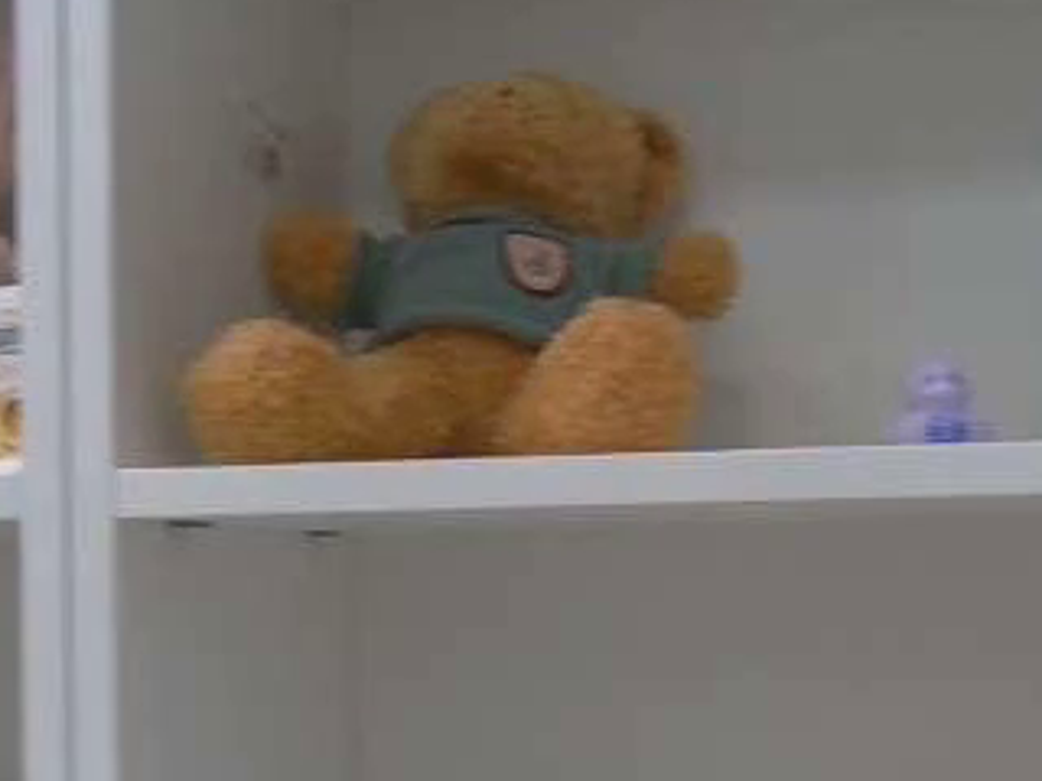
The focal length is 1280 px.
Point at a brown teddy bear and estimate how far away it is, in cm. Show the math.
Location: (522, 314)
Opposite edges: (268, 273), (733, 258)
Span in the image = sqrt((733 - 268)^2 + (273 - 258)^2) = 465 px
Real span: about 22.0 cm
Distance = focal length * real span / span in the image = 1280 * 22.0 / 465 = 60.6 cm
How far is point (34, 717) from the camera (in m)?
0.476
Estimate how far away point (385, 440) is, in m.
0.509
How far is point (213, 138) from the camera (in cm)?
55.4
